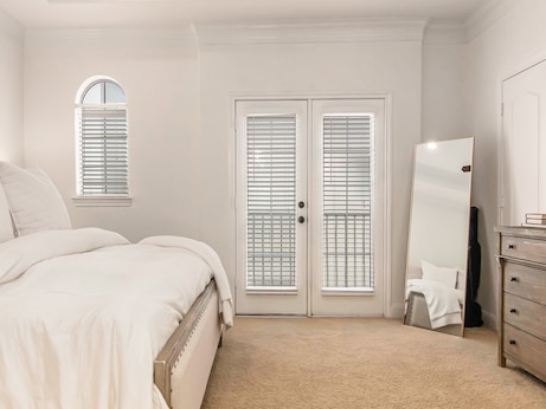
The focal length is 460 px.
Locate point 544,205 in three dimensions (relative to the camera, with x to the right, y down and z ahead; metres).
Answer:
(1.81, 0.01, 3.26)

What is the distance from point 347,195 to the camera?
426cm

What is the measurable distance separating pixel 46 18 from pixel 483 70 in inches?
149

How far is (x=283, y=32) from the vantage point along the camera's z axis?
424 centimetres

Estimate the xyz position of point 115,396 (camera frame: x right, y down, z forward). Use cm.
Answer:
(-44, 54, 124)

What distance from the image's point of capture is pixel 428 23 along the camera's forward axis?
168 inches

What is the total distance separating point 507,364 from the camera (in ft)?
9.73

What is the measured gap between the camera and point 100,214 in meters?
4.27

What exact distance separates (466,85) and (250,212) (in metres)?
2.26

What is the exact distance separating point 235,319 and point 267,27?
8.56 ft

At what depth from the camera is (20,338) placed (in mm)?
1302

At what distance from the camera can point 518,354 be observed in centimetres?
275

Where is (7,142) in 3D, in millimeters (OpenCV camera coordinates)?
(-2333, -547, 3942)

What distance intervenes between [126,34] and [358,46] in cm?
212

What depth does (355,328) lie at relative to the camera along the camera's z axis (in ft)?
12.5

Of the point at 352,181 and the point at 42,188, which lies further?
the point at 352,181

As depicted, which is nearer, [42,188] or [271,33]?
[42,188]

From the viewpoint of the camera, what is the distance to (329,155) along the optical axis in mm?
4253

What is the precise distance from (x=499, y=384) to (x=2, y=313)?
2.54 metres

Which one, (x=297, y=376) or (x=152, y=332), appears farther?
(x=297, y=376)

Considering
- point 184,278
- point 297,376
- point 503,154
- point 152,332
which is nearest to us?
point 152,332

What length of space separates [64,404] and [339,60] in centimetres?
372

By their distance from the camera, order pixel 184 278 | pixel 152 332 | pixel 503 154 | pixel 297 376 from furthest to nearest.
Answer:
pixel 503 154
pixel 297 376
pixel 184 278
pixel 152 332
